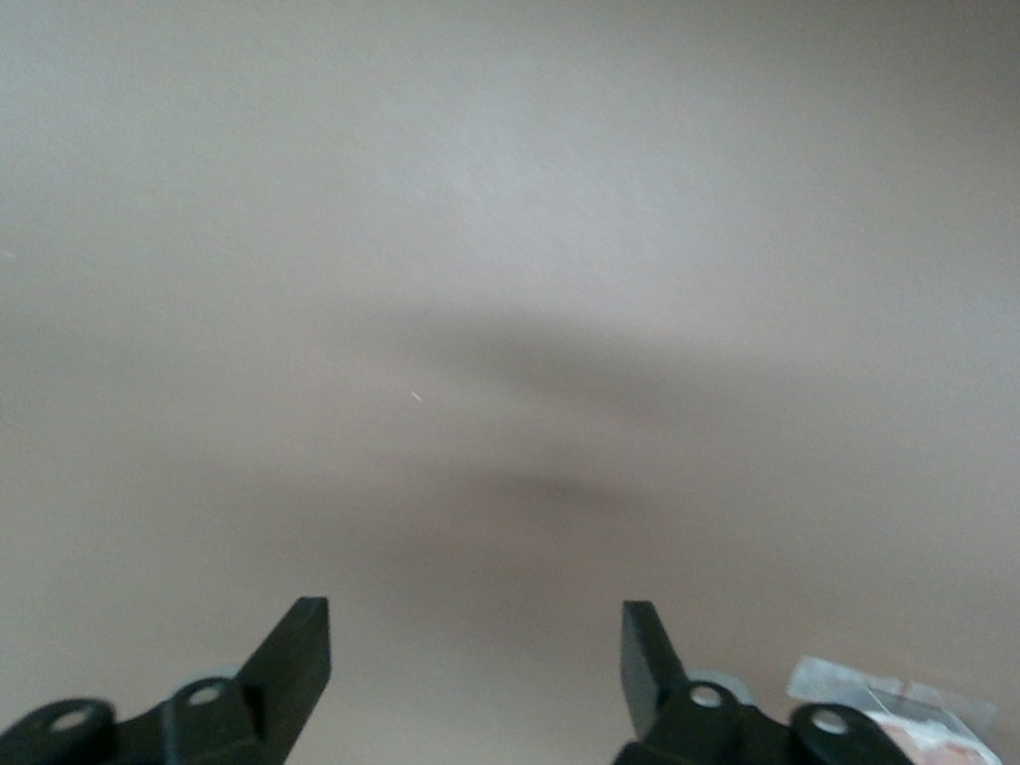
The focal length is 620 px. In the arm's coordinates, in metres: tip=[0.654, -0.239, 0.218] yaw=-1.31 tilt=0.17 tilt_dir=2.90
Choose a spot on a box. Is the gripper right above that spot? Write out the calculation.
Box: at (893, 702)
Spot straight below the gripper: (527, 403)
Offset right in the picture ≈ 0.235 m
Offset up in the picture ≈ -0.197 m
Picture right, in the arm's axes = (cos(yaw), sin(yaw)) = (cos(-1.31), sin(-1.31)) = (0.258, -0.966)
Picture up, in the arm's axes = (-sin(yaw), cos(yaw)) = (0.966, 0.258)
Move = offset right × picture right + offset up × picture up = 0.235 × (0.258, -0.966) + (-0.197) × (0.966, 0.258) = (-0.130, -0.278) m
New position = tip + move = (0.654, -0.239) + (-0.130, -0.278) = (0.524, -0.517) m
Distance to move = √((-0.130)² + (-0.278)²) = 0.307 m
Lined up (within 0.02 m)? 0.307 ≥ 0.02, so no
